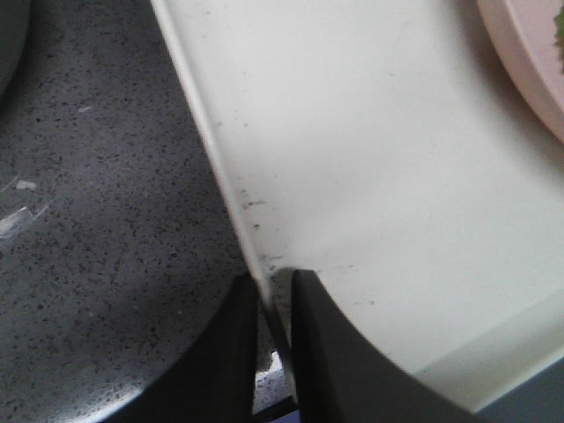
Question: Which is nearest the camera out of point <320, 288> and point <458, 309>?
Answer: Should be point <320, 288>.

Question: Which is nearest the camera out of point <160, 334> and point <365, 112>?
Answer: Should be point <365, 112>.

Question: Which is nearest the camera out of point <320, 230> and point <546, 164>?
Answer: Should be point <320, 230>.

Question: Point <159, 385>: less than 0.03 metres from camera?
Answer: no

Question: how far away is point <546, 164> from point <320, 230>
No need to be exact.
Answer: 0.09 metres

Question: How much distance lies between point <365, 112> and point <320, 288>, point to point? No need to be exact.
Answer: 0.07 metres

